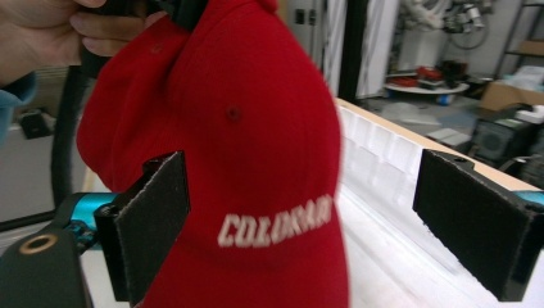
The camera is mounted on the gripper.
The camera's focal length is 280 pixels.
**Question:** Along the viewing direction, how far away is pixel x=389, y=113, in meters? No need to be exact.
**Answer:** Estimated at 2.41 m.

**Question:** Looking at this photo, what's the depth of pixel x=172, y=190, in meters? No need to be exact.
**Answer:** The depth is 0.09 m.

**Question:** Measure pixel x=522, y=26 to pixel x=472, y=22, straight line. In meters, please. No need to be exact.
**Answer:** Straight line: 0.63 m.

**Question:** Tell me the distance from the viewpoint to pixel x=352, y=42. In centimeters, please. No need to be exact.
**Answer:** I'd say 134 cm.

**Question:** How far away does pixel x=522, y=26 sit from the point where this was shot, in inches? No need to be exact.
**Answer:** 106 in or so.

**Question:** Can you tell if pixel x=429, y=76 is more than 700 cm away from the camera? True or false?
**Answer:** False

